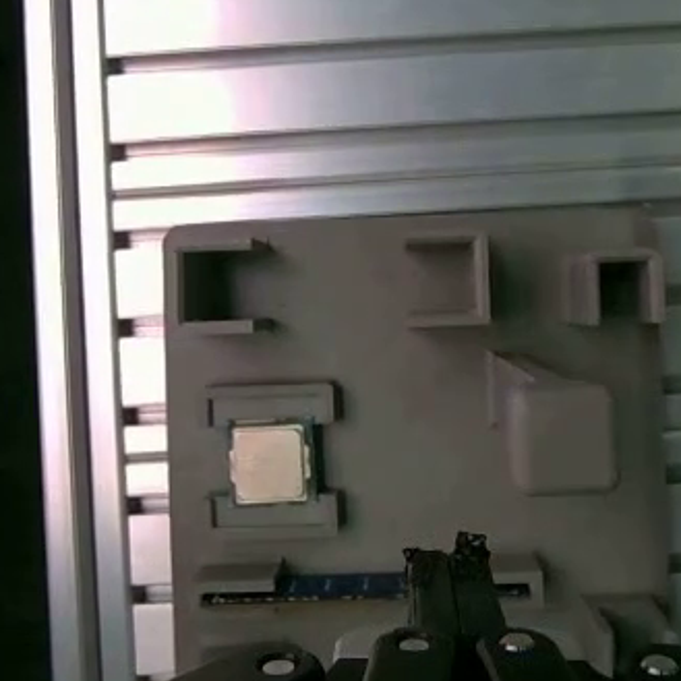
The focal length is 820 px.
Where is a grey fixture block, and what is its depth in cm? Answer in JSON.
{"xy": [601, 282], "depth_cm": 35.5}
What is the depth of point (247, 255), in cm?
36.5
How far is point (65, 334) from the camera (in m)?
0.369
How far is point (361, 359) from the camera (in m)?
0.362
